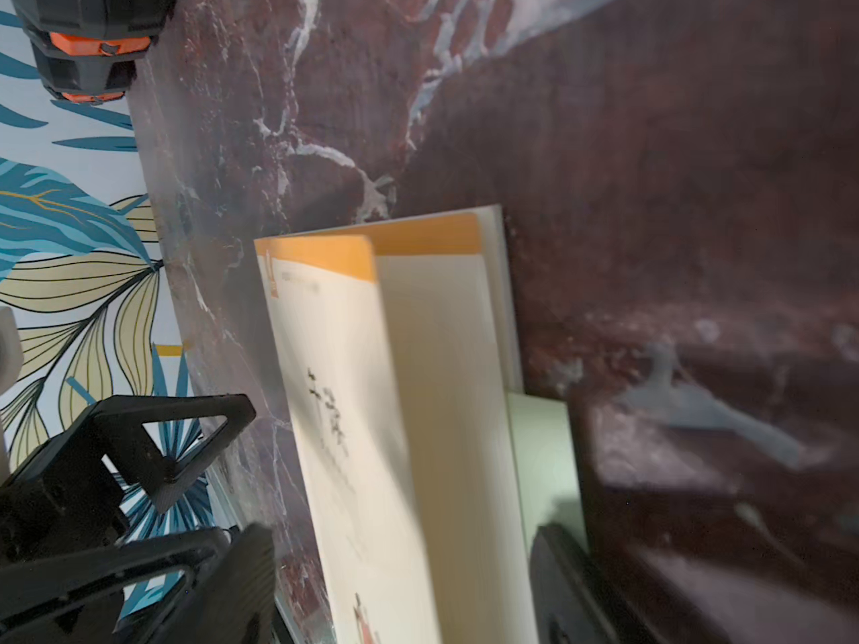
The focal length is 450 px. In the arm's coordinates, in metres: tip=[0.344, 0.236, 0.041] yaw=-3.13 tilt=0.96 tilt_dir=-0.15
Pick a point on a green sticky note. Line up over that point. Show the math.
Green sticky note: at (538, 416)
Spot straight below the gripper: (492, 490)
Offset right in the image: about 0.008 m
Offset up in the image: about 0.023 m
Image right, in the arm's axes = (cos(yaw), sin(yaw)) = (cos(-3.13), sin(-3.13)) = (-1.000, -0.012)
Image up, in the arm's axes = (-sin(yaw), cos(yaw)) = (0.012, -1.000)
Move = offset right * image right + offset up * image up = 0.008 * (-1.000, -0.012) + 0.023 * (0.012, -1.000) = (-0.008, -0.023) m
New position = tip + move = (0.344, 0.236) + (-0.008, -0.023) = (0.336, 0.213) m
Distance to move = sqrt((-0.008)^2 + (-0.023)^2) = 0.024 m
Lined up before the move (within 0.02 m)? 0.024 >= 0.02, so no
